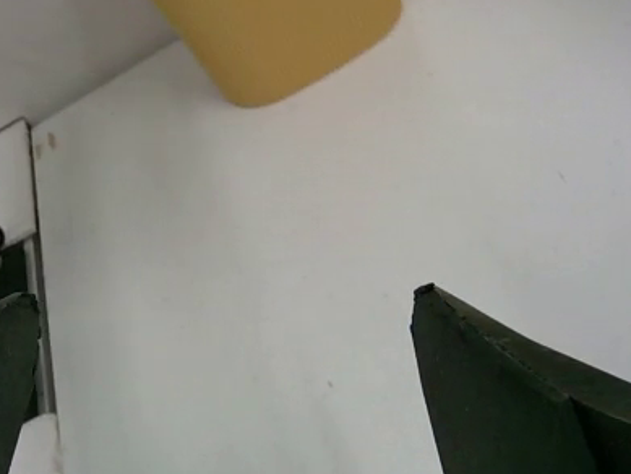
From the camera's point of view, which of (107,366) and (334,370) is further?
(107,366)

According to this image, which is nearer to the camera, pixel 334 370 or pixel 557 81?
pixel 334 370

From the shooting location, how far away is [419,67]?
56.5cm

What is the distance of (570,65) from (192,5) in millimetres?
299

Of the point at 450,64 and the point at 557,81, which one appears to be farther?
the point at 450,64

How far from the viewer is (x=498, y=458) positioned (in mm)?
103

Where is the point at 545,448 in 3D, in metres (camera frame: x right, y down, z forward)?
(0.030, 0.027, 0.086)

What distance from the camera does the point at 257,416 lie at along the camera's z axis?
44.2cm

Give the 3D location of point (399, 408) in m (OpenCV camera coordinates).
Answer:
(0.052, 0.107, 0.413)

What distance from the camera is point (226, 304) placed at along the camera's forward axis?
500 millimetres

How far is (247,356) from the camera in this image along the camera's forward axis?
0.469m

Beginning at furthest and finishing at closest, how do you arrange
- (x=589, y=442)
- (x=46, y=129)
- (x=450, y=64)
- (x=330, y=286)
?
(x=46, y=129), (x=450, y=64), (x=330, y=286), (x=589, y=442)

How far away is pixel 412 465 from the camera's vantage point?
39.2cm

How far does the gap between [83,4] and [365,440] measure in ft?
1.781

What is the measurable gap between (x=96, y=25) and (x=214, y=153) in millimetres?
241

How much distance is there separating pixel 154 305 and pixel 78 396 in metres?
0.094

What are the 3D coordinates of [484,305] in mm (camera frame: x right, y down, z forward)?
(108, 44, 430)

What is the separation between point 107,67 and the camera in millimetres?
734

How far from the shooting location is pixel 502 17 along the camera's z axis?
1.847ft

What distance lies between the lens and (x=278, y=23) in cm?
53.5

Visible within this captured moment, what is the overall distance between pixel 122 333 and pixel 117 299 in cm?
3.6

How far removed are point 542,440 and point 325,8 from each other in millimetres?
506

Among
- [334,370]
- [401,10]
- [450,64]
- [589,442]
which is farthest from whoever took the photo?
[401,10]
